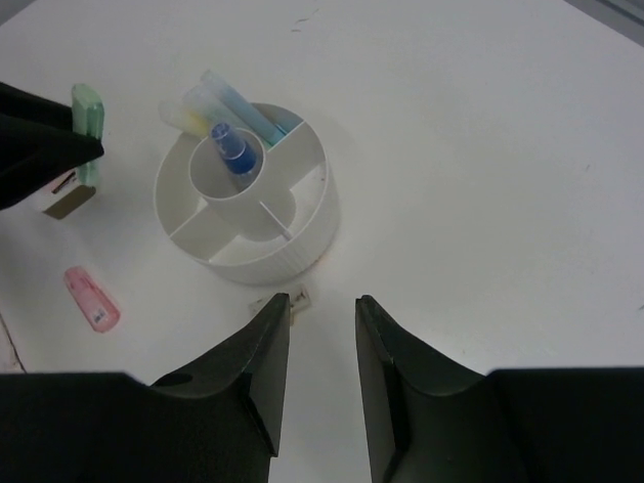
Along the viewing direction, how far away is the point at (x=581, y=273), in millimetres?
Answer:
339 millimetres
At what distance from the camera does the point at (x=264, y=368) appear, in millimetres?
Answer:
92 millimetres
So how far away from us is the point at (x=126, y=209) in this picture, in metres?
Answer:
0.450 metres
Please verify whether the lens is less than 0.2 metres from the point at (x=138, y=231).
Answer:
No
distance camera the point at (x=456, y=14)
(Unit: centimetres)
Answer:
45.7 centimetres
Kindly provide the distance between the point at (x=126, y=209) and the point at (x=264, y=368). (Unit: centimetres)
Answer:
41.8 centimetres
